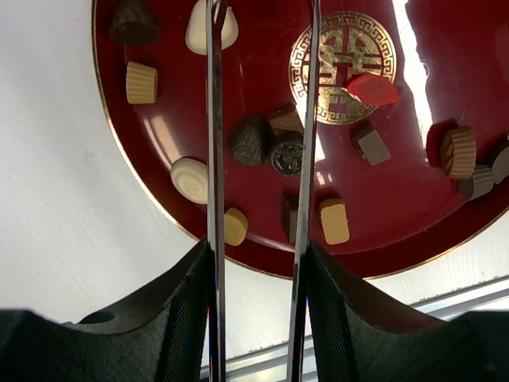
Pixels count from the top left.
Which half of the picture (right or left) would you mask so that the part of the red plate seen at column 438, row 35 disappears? Right
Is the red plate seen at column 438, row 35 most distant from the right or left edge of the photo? Left
